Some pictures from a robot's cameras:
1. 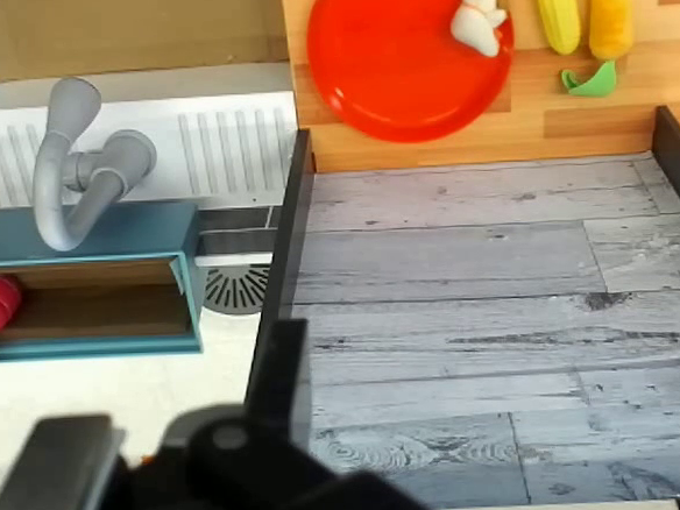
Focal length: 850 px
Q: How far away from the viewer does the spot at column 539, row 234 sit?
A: approximately 675 mm
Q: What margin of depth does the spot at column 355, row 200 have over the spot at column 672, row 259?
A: approximately 132 mm
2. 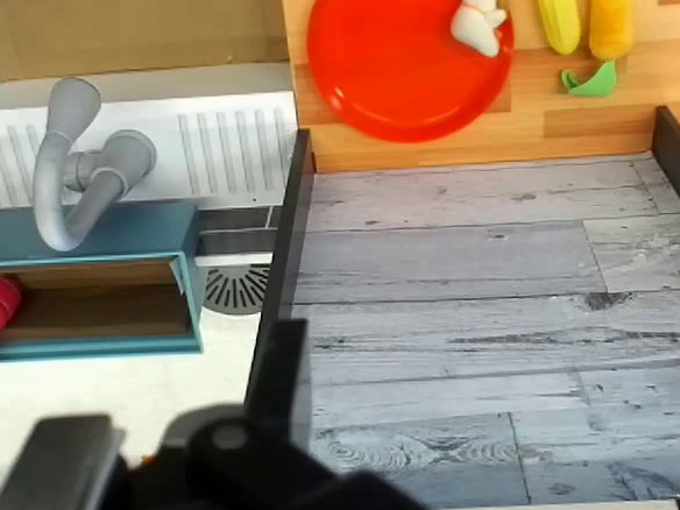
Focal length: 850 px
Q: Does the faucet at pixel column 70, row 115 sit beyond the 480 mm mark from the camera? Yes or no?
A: yes
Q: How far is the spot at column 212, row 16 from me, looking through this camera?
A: approximately 850 mm
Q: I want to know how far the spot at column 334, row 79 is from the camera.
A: approximately 757 mm
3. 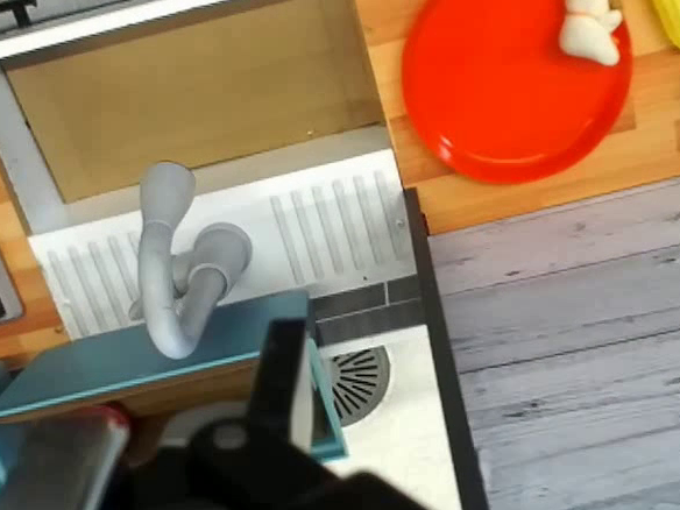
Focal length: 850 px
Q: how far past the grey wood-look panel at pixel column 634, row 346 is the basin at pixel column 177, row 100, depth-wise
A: approximately 308 mm
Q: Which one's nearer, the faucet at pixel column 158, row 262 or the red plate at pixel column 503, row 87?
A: the faucet
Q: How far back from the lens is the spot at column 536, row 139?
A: approximately 674 mm
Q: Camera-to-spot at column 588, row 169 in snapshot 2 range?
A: approximately 759 mm
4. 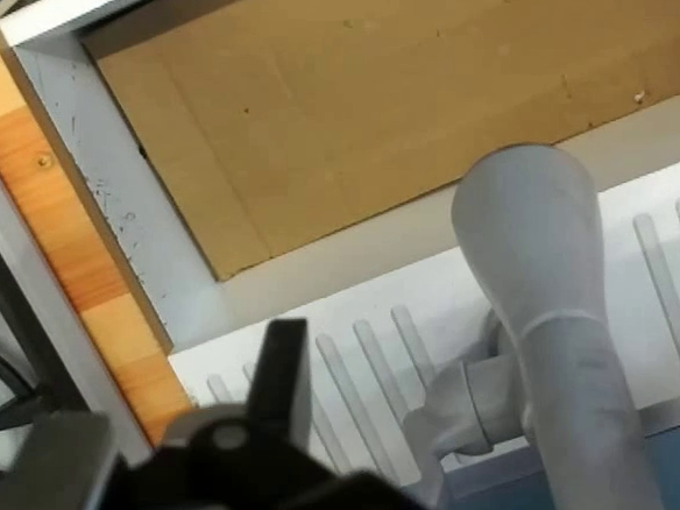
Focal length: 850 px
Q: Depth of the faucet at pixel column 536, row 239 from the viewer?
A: approximately 173 mm
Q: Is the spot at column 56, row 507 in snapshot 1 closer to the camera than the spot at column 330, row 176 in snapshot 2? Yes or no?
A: yes
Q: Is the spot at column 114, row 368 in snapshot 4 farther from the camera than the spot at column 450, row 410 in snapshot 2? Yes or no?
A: no
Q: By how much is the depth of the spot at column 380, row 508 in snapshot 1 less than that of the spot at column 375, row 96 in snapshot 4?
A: 345 mm
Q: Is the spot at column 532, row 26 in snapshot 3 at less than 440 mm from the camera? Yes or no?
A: no
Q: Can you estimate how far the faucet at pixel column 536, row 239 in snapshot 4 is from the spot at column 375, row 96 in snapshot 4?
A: approximately 277 mm
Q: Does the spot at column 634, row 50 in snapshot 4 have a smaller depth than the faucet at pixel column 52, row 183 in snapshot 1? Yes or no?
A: yes
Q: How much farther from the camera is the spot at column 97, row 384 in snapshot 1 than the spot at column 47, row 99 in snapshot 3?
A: 760 mm
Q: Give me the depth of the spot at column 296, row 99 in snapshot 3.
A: approximately 792 mm
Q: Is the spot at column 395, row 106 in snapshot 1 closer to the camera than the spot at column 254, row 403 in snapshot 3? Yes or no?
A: no
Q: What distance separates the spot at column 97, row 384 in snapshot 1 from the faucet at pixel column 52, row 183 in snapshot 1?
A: approximately 1027 mm
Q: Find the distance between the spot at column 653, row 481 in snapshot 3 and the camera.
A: approximately 386 mm
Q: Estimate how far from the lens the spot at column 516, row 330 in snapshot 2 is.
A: approximately 570 mm
